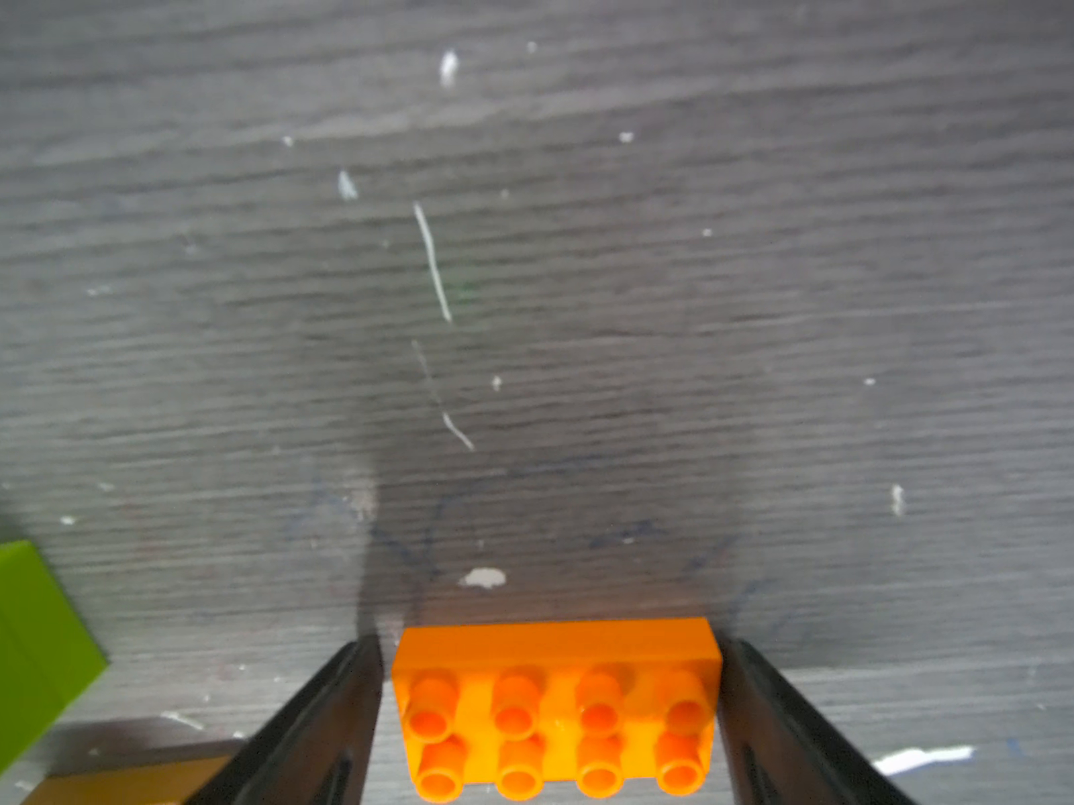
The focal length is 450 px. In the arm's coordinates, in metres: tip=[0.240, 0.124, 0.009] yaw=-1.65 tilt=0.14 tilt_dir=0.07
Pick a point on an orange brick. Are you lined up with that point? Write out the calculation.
Orange brick: pixel (556, 702)
Spot straight below the gripper: (564, 662)
Error right in the image ≈ -0.001 m
Error up in the image ≈ 0.000 m
Image right, in the arm's axes = (cos(yaw), sin(yaw)) = (cos(-1.65), sin(-1.65)) = (-0.079, -0.997)
Image up, in the arm's axes = (-sin(yaw), cos(yaw)) = (0.997, -0.079)
Move = error right × image right + error up × image up = -0.001 × (-0.079, -0.997) + 0.000 × (0.997, -0.079) = (0.000, 0.001) m
Goal = tip + move = (0.240, 0.124) + (0.000, 0.001) = (0.240, 0.125) m
Length of the move = √(0.000² + 0.001²) = 0.001 m
Lined up (within 0.02 m)? 0.001 < 0.02, so yes
